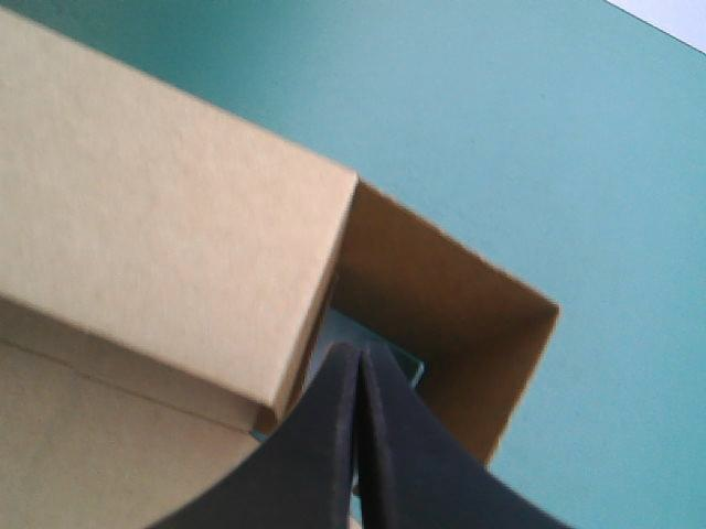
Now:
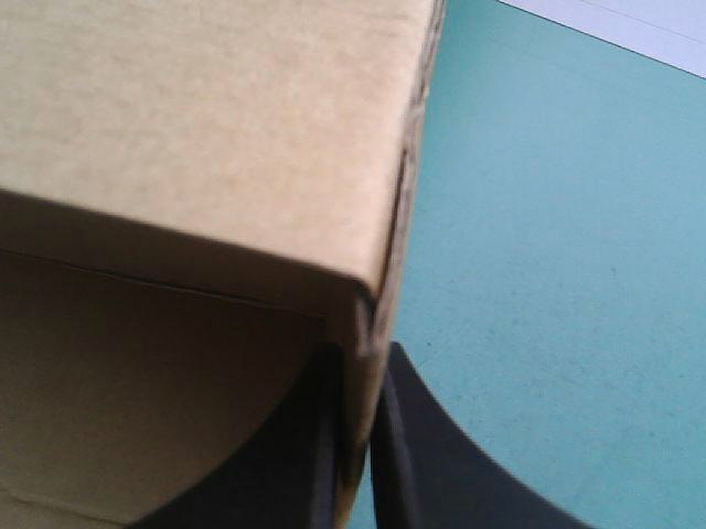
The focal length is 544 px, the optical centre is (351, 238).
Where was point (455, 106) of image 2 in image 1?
[379, 15]
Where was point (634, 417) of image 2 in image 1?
[480, 235]
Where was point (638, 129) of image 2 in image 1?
[511, 31]
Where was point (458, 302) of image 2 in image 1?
[381, 172]
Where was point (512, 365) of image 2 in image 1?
[412, 209]
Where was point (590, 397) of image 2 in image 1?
[456, 225]
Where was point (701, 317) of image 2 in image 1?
[529, 173]
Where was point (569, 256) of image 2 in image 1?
[453, 135]
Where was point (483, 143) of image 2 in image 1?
[400, 49]
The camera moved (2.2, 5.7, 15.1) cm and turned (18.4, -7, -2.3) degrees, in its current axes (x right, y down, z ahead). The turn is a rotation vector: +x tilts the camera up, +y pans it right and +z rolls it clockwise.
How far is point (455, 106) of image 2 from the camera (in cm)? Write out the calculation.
Match in image 1: (379, 15)
Lens distortion: small
With the camera's turn undone = (379, 15) rotated by (-18.4, 7, 2.3) degrees = (447, 202)
Parallax in y = 202 - 106 = 96 px
Pixels from centre = 202 - 238 = -36 px
Depth = (focal length * move down - pixels from centre * move ahead) / parallax = (544 * 5.7 - (-36) * 15.1) / 96 = (3100.8 - (-543.6)) / 96 = 3644.4 / 96 = 38.0 cm
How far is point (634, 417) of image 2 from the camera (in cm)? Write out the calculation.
Match in image 1: (480, 235)
Lens distortion: small
With the camera's turn undone = (480, 235) rotated by (-18.4, 7, 2.3) degrees = (559, 427)
Parallax in x = 559 - 634 = -75 px
Pixels from centre = 559 - 351 = 208 px
Depth = (focal length * move right - pixels from centre * move ahead) / parallax = (544 * 2.2 - 208 * 15.1) / (-75) = (1196.8 - 3140.8) / (-75) = -1944 / (-75) = 25.9 cm
